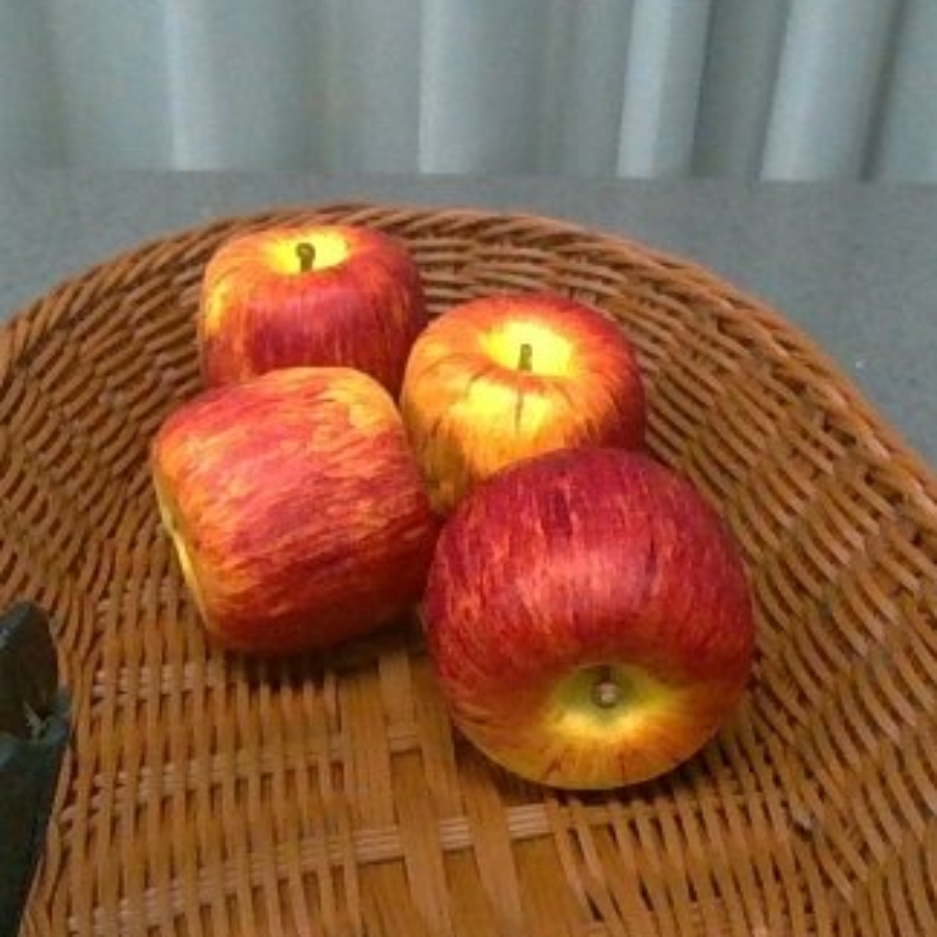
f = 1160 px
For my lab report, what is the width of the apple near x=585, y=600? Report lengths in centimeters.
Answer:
approx. 6.6 cm
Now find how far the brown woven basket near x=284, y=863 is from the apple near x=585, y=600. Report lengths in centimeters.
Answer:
approx. 8.6 cm
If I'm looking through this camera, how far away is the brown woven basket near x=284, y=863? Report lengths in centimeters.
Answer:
approx. 24.0 cm
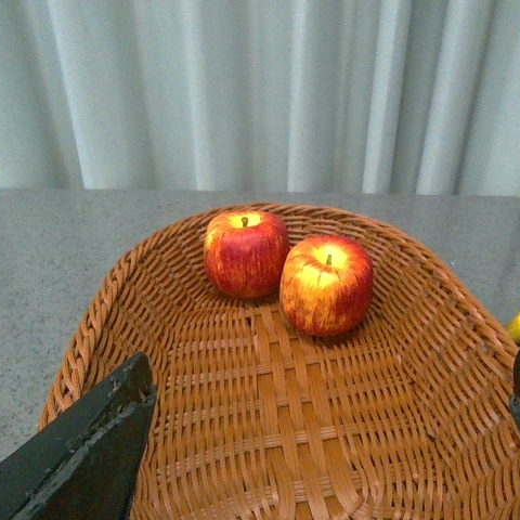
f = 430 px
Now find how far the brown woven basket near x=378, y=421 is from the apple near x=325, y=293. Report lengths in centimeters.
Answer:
approx. 8.5 cm
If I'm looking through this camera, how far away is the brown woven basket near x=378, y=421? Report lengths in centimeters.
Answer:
approx. 25.7 cm
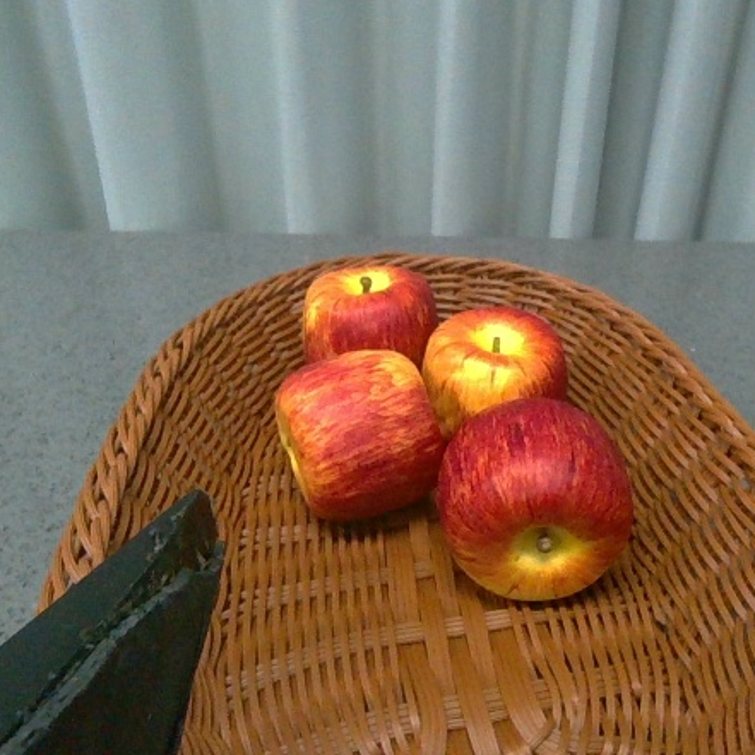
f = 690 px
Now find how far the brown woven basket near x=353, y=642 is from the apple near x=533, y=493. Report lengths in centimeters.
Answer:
approx. 8.5 cm
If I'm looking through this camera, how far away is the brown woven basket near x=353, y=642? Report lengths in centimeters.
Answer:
approx. 24.0 cm
